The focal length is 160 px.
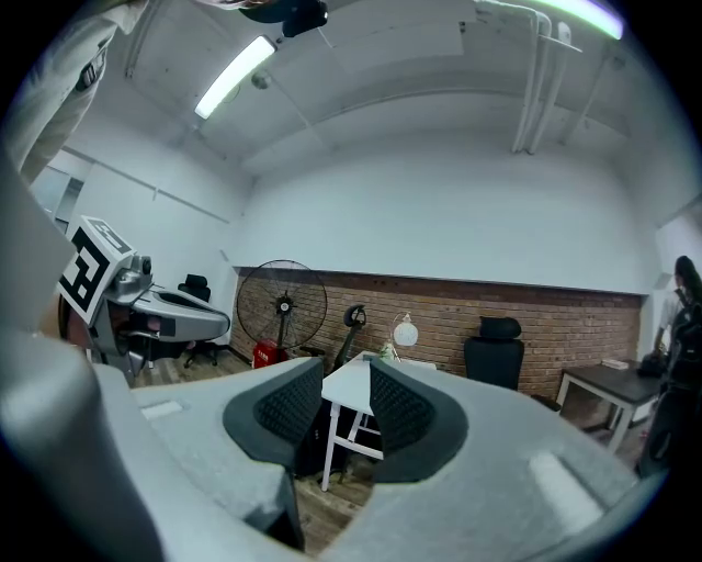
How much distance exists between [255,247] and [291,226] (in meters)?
0.725

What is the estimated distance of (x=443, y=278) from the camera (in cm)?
117.3

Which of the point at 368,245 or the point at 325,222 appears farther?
the point at 325,222

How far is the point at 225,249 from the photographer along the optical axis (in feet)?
7.776

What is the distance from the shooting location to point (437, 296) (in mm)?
1288

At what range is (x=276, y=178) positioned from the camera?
233.7 centimetres

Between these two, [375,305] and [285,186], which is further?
[285,186]

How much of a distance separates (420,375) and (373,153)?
2.186m

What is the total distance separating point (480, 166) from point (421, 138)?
71.4cm

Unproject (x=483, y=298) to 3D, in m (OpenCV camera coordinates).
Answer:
(1.082, 0.160, 1.128)

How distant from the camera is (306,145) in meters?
1.923

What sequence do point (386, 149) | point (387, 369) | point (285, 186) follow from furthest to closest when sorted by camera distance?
1. point (285, 186)
2. point (386, 149)
3. point (387, 369)

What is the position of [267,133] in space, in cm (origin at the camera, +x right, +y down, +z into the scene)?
(-113.6, -200.6, 172.3)

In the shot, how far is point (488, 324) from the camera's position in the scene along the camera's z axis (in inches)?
37.21

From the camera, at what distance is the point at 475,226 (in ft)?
3.670

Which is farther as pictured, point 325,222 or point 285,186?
point 285,186

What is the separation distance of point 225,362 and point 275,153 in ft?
10.491

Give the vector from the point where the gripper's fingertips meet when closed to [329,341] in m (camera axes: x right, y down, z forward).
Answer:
(-0.191, 0.587, 1.498)

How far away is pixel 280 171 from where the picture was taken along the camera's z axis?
234.5cm

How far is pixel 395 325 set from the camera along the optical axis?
1.388 meters

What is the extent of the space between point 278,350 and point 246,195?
8.931 ft

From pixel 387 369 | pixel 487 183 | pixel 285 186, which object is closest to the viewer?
pixel 387 369

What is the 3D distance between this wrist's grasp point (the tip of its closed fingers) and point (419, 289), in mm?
1391

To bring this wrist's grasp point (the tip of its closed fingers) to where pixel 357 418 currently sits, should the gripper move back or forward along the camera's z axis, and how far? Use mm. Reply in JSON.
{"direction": "forward", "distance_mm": 521}

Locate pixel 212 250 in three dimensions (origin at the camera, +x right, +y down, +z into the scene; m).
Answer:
(-2.165, -0.435, 2.175)

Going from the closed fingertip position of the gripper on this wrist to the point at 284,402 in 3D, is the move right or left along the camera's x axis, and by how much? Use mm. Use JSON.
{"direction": "left", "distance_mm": 24}

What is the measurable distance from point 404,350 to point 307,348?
905mm
